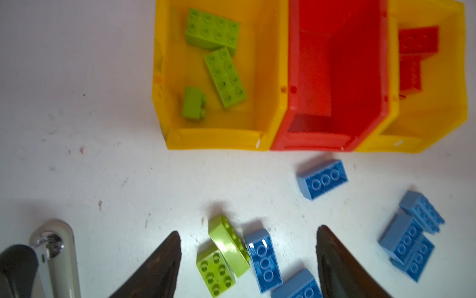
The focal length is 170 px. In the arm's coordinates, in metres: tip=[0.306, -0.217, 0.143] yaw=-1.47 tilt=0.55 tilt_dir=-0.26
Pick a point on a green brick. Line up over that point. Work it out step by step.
Green brick: pixel (222, 70)
Where the gripper would land: (216, 191)
Gap right in the picture ≈ 0.004 m
Gap up in the picture ≈ 0.144 m
Picture right, in the arm's axes = (cos(yaw), sin(yaw)) = (cos(-1.47), sin(-1.47)) = (0.101, -0.995)
Picture up, in the arm's axes = (-sin(yaw), cos(yaw)) = (0.995, 0.101)
Move = gap right · picture right + gap up · picture up = 0.004 · (0.101, -0.995) + 0.144 · (0.995, 0.101) = (0.144, 0.011) m
Goal = tip + move = (0.306, -0.217) + (0.144, 0.011) = (0.450, -0.206) m
Distance to move = √(0.144² + 0.011²) = 0.144 m
Lined up already (within 0.02 m)? 0.144 ≥ 0.02, so no
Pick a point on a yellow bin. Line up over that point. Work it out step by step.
Yellow bin: pixel (424, 116)
Where the gripper would land: (216, 191)
Gap right in the picture ≈ 0.295 m
Gap up in the picture ≈ 0.098 m
Picture right, in the arm's axes = (cos(yaw), sin(yaw)) = (cos(-1.47), sin(-1.47)) = (0.101, -0.995)
Picture up, in the arm's axes = (-sin(yaw), cos(yaw)) = (0.995, 0.101)
Move = gap right · picture right + gap up · picture up = 0.295 · (0.101, -0.995) + 0.098 · (0.995, 0.101) = (0.127, -0.284) m
Goal = tip + move = (0.306, -0.217) + (0.127, -0.284) = (0.433, -0.501) m
Distance to move = √(0.127² + (-0.284)²) = 0.311 m
Lined up already (within 0.02 m)? 0.311 ≥ 0.02, so no
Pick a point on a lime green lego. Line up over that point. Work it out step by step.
Lime green lego: pixel (212, 32)
Where the gripper would land: (216, 191)
Gap right in the picture ≈ -0.008 m
Gap up in the picture ≈ 0.189 m
Picture right, in the arm's axes = (cos(yaw), sin(yaw)) = (cos(-1.47), sin(-1.47)) = (0.101, -0.995)
Picture up, in the arm's axes = (-sin(yaw), cos(yaw)) = (0.995, 0.101)
Move = gap right · picture right + gap up · picture up = -0.008 · (0.101, -0.995) + 0.189 · (0.995, 0.101) = (0.187, 0.027) m
Goal = tip + move = (0.306, -0.217) + (0.187, 0.027) = (0.493, -0.190) m
Distance to move = √(0.187² + 0.027²) = 0.189 m
Lined up already (within 0.02 m)? 0.189 ≥ 0.02, so no
